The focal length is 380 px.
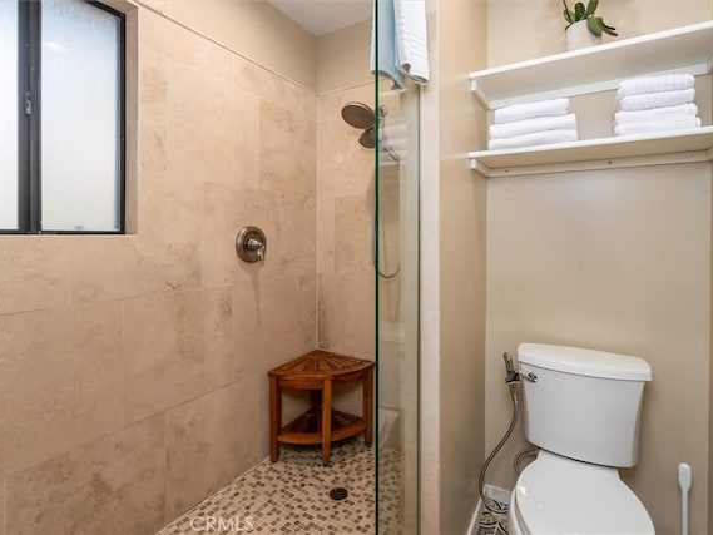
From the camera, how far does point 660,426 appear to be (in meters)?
1.35

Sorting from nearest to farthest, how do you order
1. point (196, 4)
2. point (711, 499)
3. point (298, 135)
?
point (711, 499)
point (196, 4)
point (298, 135)

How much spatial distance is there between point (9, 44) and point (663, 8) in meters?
2.15

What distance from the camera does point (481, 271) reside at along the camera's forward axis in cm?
159

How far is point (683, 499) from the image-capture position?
123 cm

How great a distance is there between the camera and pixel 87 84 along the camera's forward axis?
1354 mm

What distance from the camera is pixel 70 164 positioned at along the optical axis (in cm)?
132

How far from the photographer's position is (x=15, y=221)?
3.95 ft

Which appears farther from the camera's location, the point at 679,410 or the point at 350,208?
the point at 350,208

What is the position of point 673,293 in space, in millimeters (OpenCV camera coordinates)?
(1148, 95, 1318)

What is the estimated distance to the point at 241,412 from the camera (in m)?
1.81

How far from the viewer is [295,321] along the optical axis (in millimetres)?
2115

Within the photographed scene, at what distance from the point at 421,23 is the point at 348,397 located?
6.10 feet

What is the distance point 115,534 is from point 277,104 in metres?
1.91

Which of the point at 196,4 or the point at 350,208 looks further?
the point at 350,208

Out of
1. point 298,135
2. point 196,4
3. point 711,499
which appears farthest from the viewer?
point 298,135

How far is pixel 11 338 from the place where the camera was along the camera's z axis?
113 cm

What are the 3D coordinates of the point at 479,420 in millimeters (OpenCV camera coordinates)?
(519, 643, 1574)

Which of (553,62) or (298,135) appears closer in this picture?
(553,62)

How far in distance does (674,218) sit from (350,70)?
1696mm

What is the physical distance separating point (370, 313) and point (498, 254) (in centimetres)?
79

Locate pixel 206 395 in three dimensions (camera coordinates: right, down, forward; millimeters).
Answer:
(-637, 545, 1655)

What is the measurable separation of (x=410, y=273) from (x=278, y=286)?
1.07 meters
